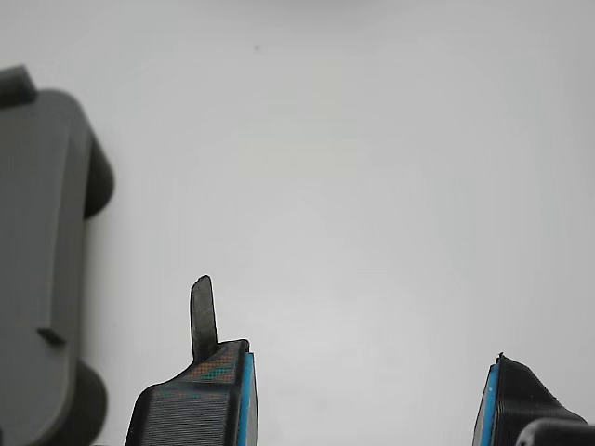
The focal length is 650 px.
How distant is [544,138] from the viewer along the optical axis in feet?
1.051

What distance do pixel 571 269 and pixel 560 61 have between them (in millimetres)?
136

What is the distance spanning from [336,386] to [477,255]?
9.1cm

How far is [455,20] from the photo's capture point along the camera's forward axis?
0.357 m

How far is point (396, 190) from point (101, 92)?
0.174 metres

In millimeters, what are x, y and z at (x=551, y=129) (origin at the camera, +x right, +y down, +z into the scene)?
(133, -59, 323)

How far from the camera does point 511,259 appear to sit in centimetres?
29.2

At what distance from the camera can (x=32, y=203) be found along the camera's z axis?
0.257 metres

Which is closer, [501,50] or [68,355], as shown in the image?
[68,355]

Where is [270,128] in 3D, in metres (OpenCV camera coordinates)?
(-0.019, -0.056, 0.325)

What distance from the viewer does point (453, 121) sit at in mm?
325

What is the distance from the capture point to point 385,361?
0.896 feet

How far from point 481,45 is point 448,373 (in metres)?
0.193

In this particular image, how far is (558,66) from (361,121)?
13.1 centimetres

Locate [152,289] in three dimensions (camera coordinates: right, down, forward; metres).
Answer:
(-0.072, 0.024, 0.290)

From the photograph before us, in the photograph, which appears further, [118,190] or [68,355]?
[118,190]

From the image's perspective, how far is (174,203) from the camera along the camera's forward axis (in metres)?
0.308

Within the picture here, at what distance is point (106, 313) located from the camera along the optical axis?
11.23 inches

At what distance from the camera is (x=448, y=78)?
33.7cm

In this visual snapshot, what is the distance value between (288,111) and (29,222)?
0.147 m
